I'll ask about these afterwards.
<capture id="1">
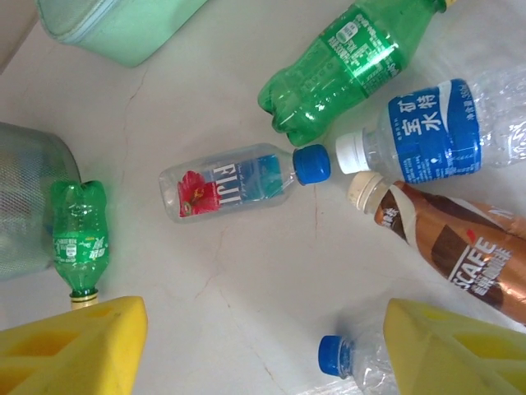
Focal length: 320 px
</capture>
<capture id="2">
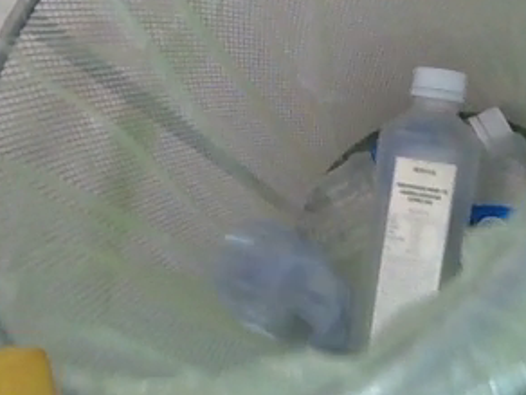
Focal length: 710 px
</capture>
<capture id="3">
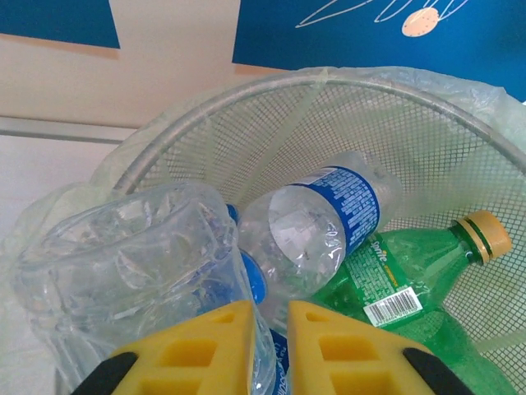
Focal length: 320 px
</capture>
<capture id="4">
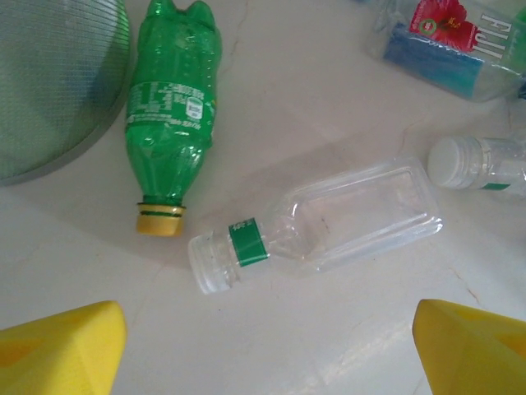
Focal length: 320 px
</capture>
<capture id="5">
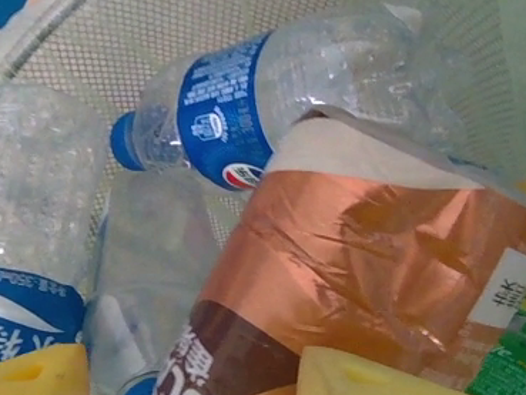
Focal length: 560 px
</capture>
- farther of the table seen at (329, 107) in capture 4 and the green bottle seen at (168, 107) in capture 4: table
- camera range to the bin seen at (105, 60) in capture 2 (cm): 36.0
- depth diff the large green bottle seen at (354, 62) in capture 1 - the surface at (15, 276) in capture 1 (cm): -20.8
